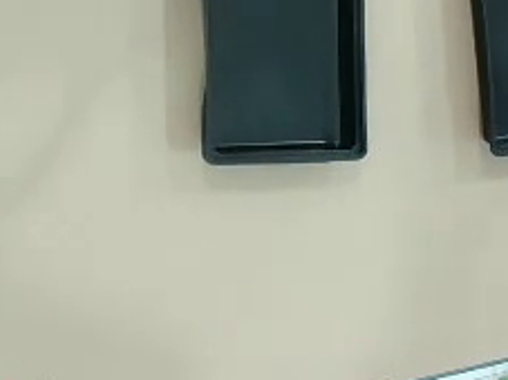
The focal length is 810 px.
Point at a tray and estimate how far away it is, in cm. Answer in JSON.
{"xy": [285, 101], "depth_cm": 66.0}
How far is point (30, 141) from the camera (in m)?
0.588
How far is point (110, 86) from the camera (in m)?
0.609
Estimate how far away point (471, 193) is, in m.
0.732
